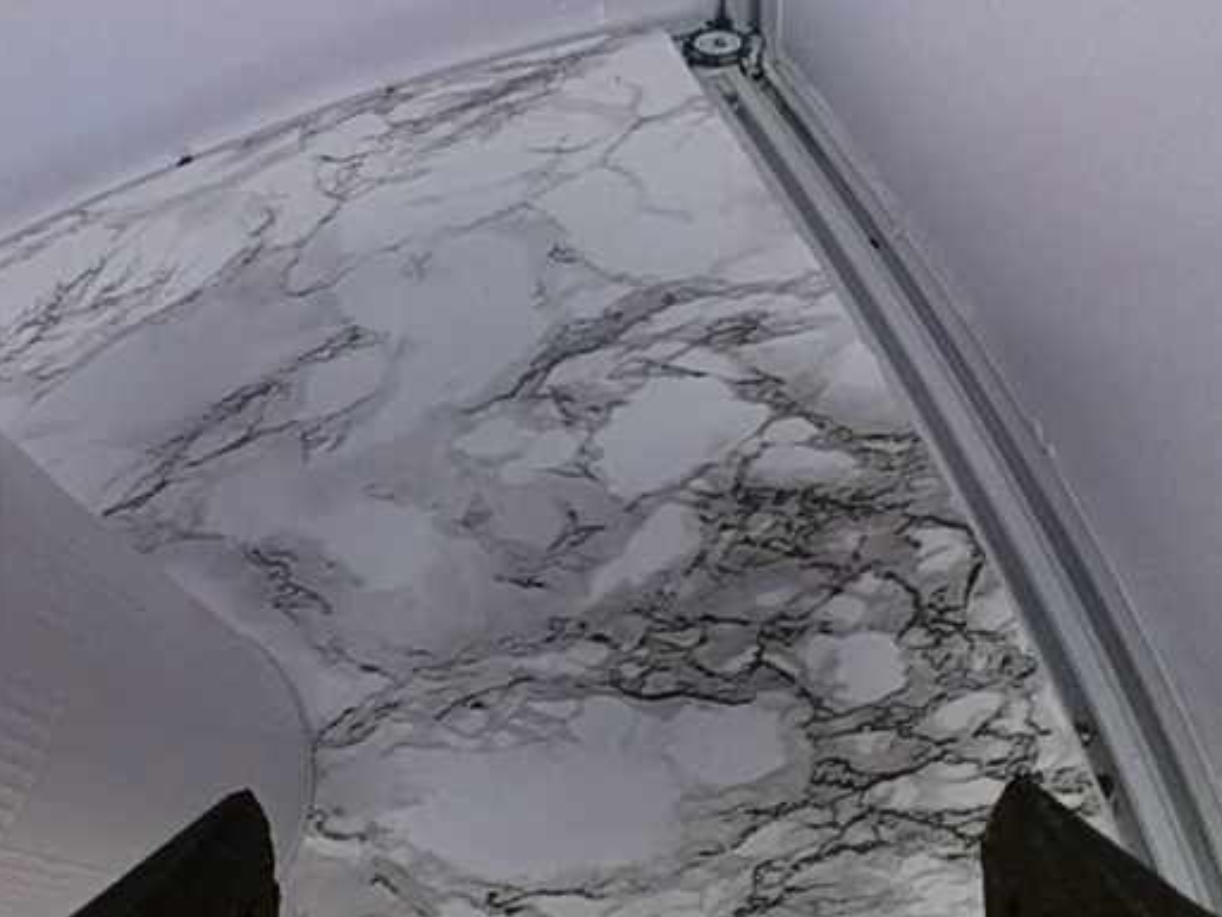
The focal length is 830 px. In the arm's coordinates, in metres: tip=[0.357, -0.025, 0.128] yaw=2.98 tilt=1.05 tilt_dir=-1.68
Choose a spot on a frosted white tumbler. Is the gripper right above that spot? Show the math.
Frosted white tumbler: at (22, 677)
Going straight down, the gripper lands at: (673, 889)
Gap right in the image ≈ -0.106 m
Gap up in the image ≈ 0.019 m
Image right, in the arm's axes = (cos(yaw), sin(yaw)) = (cos(2.98), sin(2.98)) = (-0.987, 0.161)
Image up, in the arm's axes = (-sin(yaw), cos(yaw)) = (-0.161, -0.987)
Move = gap right × image right + gap up × image up = -0.106 × (-0.987, 0.161) + 0.019 × (-0.161, -0.987) = (0.102, -0.036) m
Target = tip + move = (0.357, -0.025) + (0.102, -0.036) = (0.459, -0.061) m
Length of the move = √(0.102² + (-0.036)²) = 0.108 m
Lined up (within 0.02 m)? 0.108 ≥ 0.02, so no
